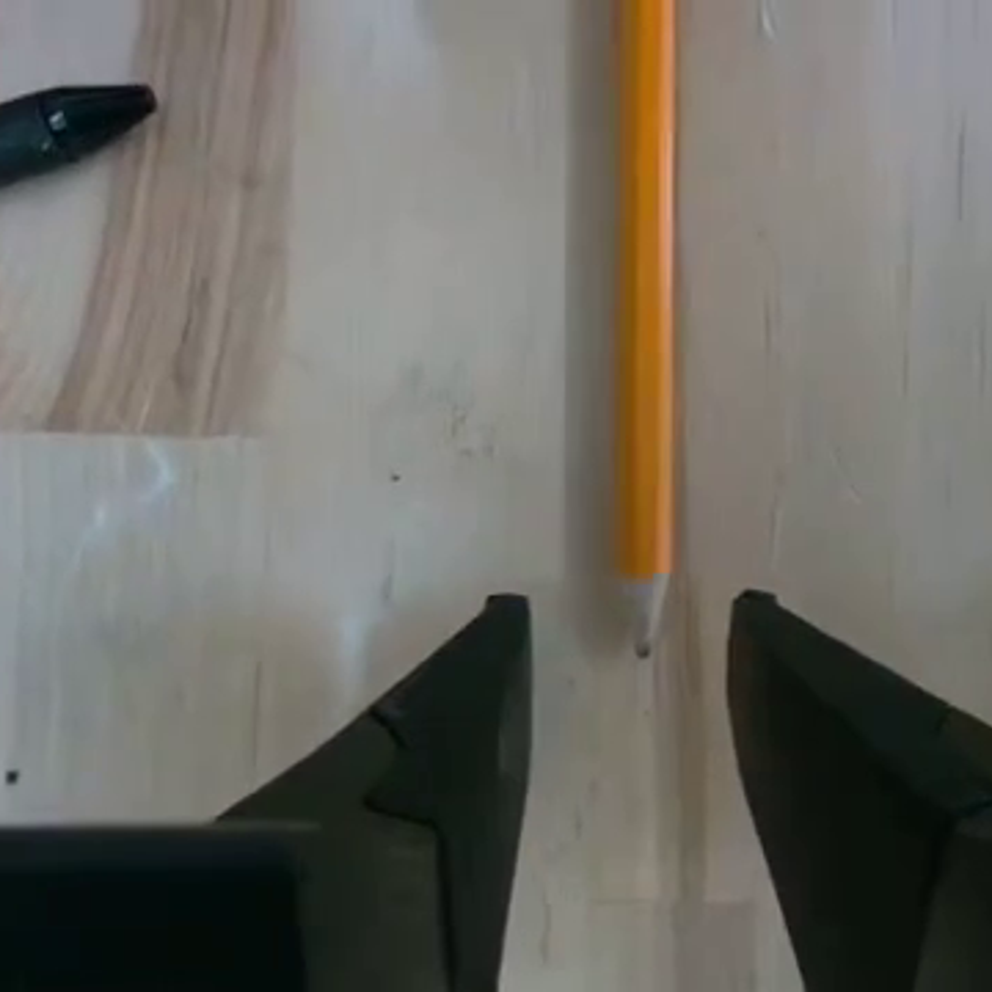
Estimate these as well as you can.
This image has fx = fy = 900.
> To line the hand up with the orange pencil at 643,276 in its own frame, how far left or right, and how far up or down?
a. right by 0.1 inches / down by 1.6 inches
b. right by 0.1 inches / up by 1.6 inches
b
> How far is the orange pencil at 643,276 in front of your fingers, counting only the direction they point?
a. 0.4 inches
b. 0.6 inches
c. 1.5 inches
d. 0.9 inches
c
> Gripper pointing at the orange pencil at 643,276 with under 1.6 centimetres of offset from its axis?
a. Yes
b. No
b
